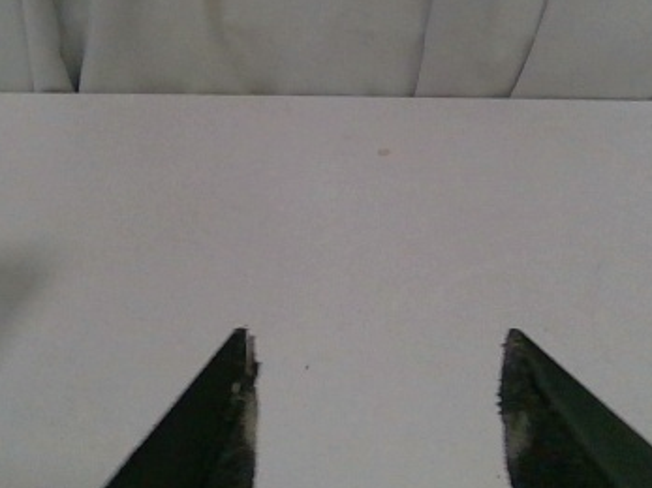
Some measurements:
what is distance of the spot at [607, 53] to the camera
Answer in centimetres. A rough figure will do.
57
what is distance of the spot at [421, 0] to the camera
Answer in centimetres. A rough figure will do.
55
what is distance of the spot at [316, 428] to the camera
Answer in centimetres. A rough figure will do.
33
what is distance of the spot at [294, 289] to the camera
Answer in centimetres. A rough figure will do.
41
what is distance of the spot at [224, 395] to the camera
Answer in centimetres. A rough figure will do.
8
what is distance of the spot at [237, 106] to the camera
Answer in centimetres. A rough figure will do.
60
